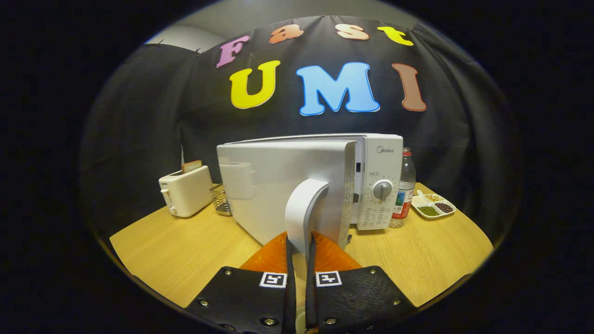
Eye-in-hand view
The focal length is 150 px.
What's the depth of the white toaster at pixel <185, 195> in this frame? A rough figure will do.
40cm
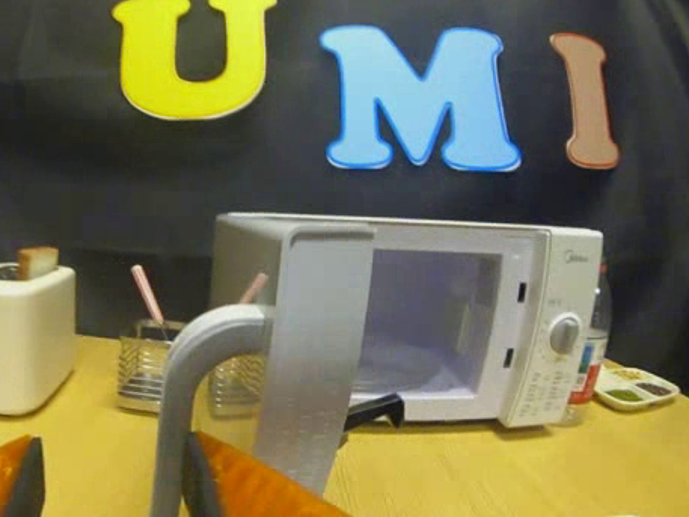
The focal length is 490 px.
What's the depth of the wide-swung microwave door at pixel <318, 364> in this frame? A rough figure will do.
18cm
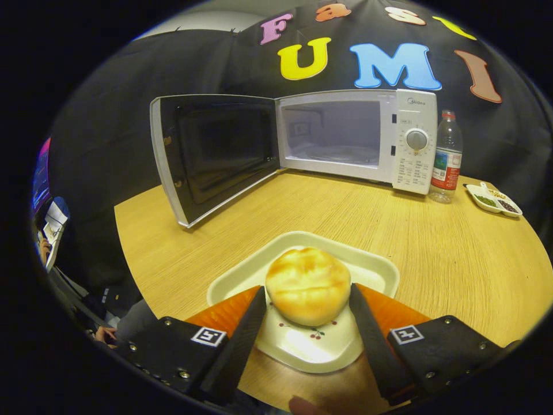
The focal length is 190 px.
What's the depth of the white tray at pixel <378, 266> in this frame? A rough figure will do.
17cm
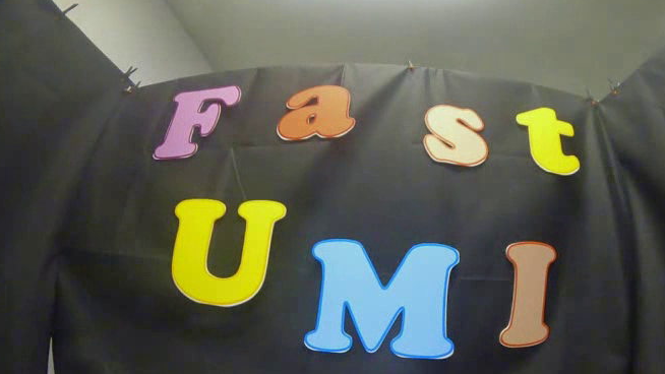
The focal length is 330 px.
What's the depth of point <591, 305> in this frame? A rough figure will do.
61cm
